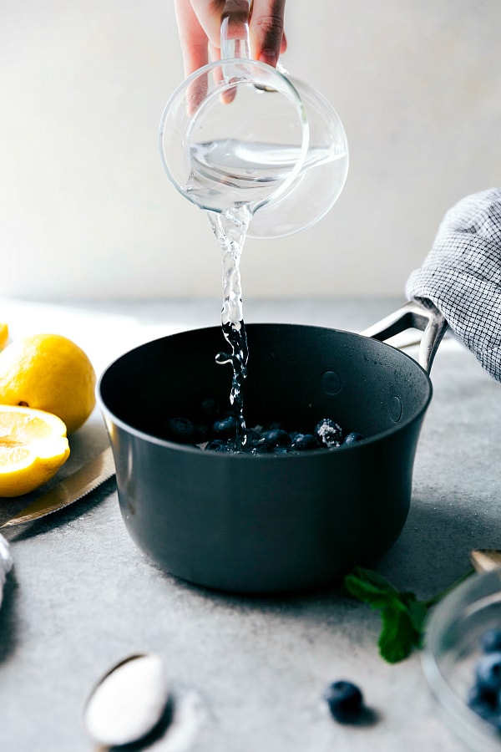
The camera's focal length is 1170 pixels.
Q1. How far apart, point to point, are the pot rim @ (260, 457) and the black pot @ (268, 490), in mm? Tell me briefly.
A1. roughly 21 mm

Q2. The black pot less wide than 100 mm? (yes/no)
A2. no

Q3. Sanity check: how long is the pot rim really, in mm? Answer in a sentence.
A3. I'd say 175 mm.

